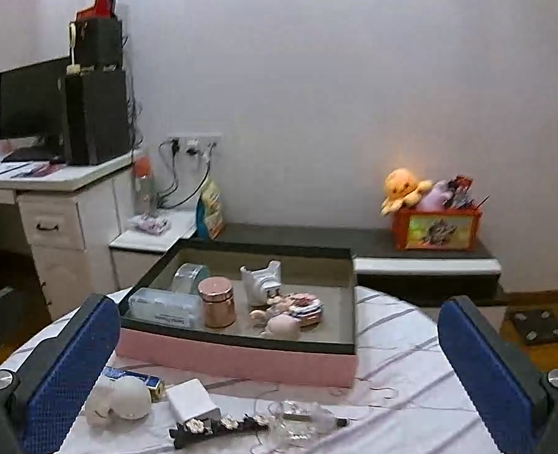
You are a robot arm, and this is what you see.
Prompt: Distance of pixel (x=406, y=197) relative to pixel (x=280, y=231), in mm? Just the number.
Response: 527

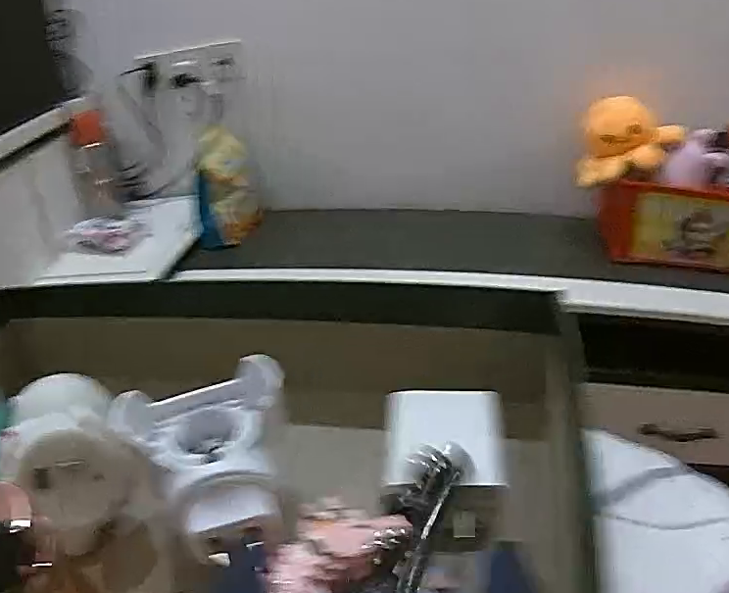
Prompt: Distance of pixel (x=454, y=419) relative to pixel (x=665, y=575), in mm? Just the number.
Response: 93

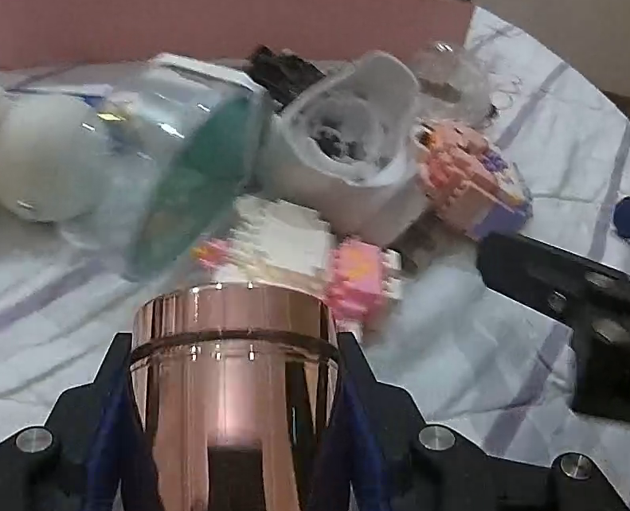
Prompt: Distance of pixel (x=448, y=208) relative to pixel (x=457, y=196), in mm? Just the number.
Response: 6

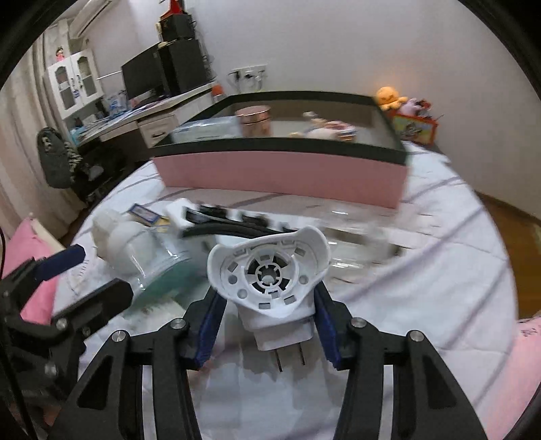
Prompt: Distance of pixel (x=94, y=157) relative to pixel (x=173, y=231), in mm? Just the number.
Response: 1807

